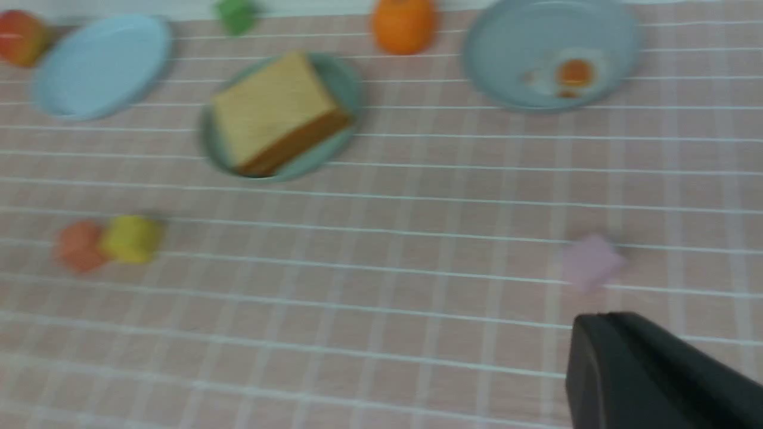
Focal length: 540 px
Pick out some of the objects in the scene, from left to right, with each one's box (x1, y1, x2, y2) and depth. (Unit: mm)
light blue plate: [32, 15, 172, 120]; 735 mm
orange block: [55, 220, 109, 273]; 530 mm
yellow block: [100, 216, 162, 264]; 525 mm
green plate: [199, 52, 362, 182]; 628 mm
gray plate: [462, 0, 639, 111]; 619 mm
small orange brown object: [557, 59, 595, 88]; 565 mm
pink block: [562, 234, 626, 291]; 429 mm

